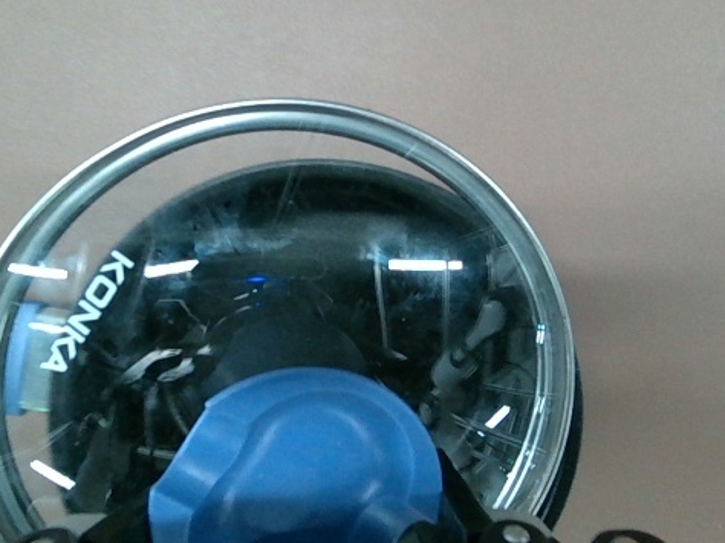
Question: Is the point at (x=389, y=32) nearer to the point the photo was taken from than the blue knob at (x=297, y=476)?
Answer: Nope

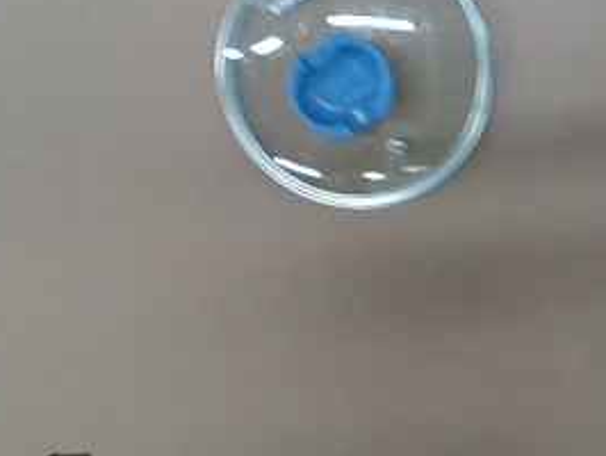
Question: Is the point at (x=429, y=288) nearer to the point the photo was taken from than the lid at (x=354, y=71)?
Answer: Nope

